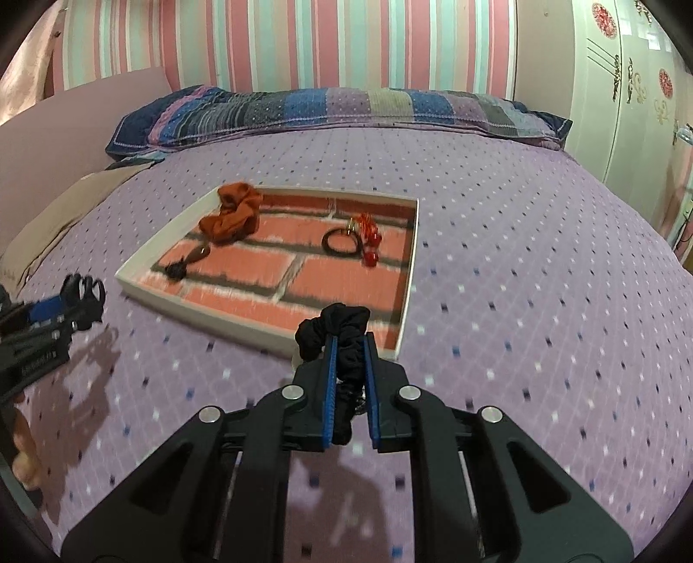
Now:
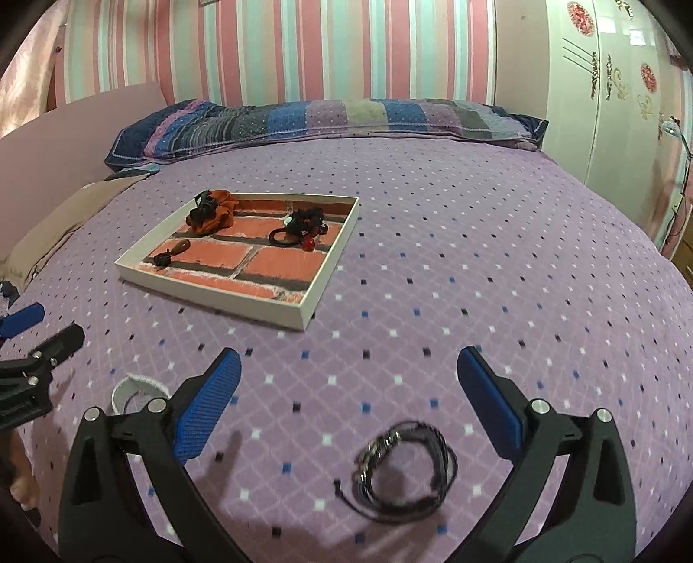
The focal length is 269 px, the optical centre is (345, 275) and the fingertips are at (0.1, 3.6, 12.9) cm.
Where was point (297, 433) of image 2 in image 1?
[403, 513]
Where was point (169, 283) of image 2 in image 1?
[188, 309]
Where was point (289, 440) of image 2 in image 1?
[395, 521]
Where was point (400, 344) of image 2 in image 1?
[500, 387]
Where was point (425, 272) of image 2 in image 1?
[504, 294]
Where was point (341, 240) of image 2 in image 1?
[413, 253]
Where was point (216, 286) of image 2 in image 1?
[255, 316]
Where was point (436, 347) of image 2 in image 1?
[534, 388]
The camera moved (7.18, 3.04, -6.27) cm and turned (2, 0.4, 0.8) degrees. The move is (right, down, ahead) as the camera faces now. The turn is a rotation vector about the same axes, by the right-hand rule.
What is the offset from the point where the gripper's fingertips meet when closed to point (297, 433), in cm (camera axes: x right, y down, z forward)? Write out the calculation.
Match in image 1: (403, 513)
Lens distortion: too large to triangulate
Depth by eye ≈ 16.9 cm
Right of the camera ≈ -3.5 cm
Down from the camera ≈ 11.5 cm
From the fingertips = (right, down, depth) - fingertips = (-3.5, 11.5, 16.9) - (0.1, 3.6, 12.9) = (-3.6, 7.9, 4.0) cm
Between the fingers? no
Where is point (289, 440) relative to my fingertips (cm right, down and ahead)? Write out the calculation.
Match in image 1: (395, 521)
Lens distortion: too large to triangulate
Depth by eye ≈ 16.4 cm
Right of the camera ≈ -4.0 cm
Down from the camera ≈ 11.9 cm
From the fingertips = (right, down, depth) - fingertips = (-4.0, 11.9, 16.4) - (0.1, 3.6, 12.9) = (-4.1, 8.3, 3.5) cm
Between the fingers? no
